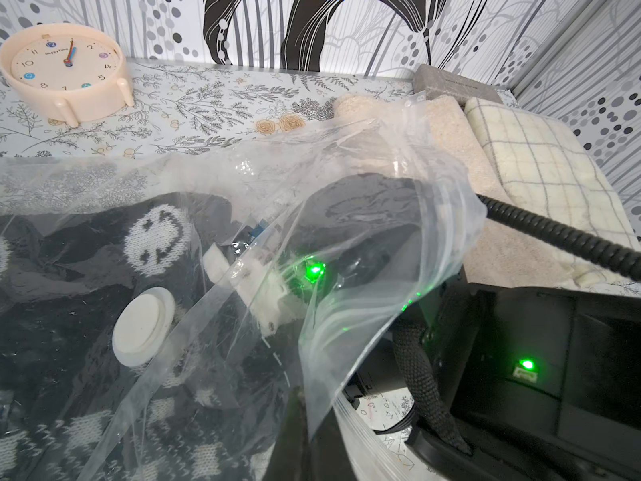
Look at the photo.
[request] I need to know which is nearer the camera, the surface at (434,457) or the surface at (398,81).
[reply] The surface at (434,457).
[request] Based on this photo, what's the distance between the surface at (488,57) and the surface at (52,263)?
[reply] ~30.6 in.
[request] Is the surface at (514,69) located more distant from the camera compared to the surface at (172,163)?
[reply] Yes.
